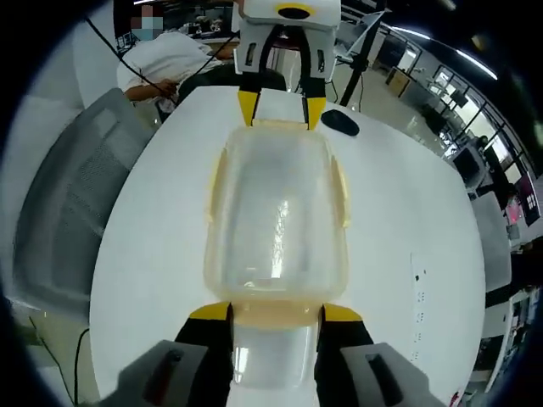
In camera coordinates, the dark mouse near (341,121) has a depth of 37.1 centimetres.
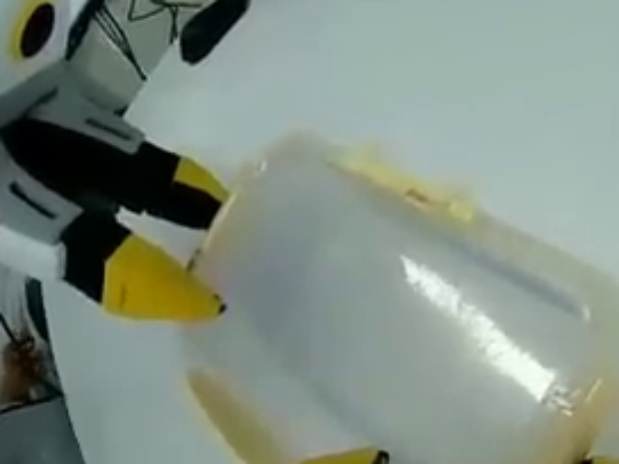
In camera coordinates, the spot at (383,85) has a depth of 30.4 centimetres.
